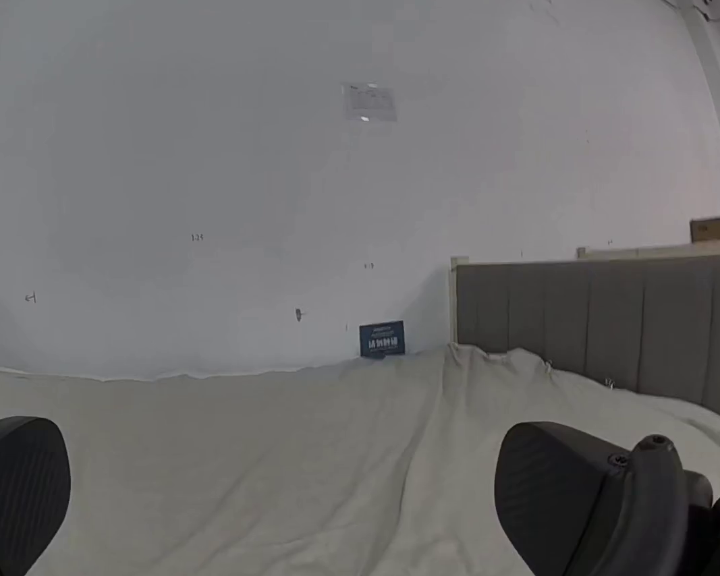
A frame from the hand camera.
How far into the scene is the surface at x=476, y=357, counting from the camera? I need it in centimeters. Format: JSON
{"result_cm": 113.8}
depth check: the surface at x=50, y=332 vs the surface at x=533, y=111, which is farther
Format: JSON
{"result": "surface at x=533, y=111"}
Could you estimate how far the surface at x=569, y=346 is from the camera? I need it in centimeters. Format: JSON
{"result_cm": 87.9}
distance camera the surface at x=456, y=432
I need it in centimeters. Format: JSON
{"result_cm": 70.4}
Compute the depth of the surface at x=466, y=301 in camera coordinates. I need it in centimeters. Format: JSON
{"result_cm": 135.2}
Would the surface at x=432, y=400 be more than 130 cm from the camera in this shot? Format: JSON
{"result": false}
